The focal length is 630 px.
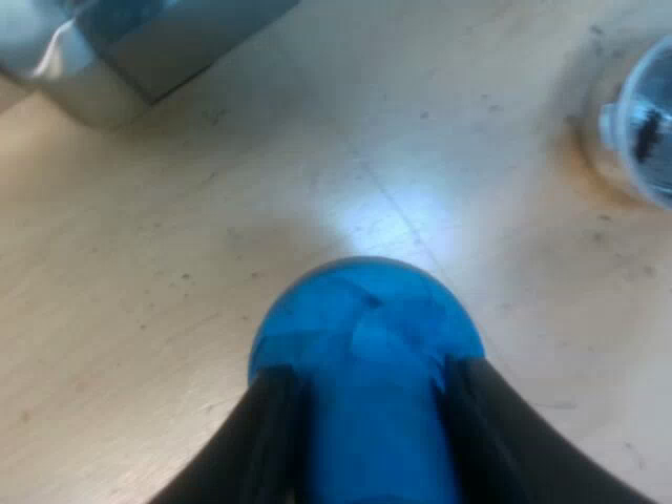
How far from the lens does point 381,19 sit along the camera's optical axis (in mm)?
216

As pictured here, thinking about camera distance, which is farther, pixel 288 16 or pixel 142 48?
pixel 288 16

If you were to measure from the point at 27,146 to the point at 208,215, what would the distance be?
0.199ft

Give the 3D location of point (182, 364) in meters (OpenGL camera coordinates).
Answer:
(-0.056, -0.033, -0.219)

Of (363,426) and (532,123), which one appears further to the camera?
(532,123)

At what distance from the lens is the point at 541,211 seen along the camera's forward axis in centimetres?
22.9

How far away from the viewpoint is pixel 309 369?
0.345 ft

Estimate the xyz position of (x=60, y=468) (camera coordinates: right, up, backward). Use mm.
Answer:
(-96, -68, -217)

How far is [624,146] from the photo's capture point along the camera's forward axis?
19.9cm

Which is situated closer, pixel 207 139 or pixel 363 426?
pixel 363 426

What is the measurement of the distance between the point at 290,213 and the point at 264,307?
0.034 meters

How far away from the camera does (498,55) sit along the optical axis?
0.728ft

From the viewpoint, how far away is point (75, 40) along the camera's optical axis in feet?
0.512

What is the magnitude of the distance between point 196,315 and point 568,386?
0.137m

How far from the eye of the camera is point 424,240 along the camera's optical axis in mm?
225

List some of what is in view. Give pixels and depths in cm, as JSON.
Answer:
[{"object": "wooden table", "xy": [158, 315], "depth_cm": 21.7}, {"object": "espresso machine", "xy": [137, 53], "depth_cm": 16.7}, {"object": "blue tamper", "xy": [362, 327], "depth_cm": 10.8}]

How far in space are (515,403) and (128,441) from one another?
162mm

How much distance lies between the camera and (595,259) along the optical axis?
23.3 centimetres
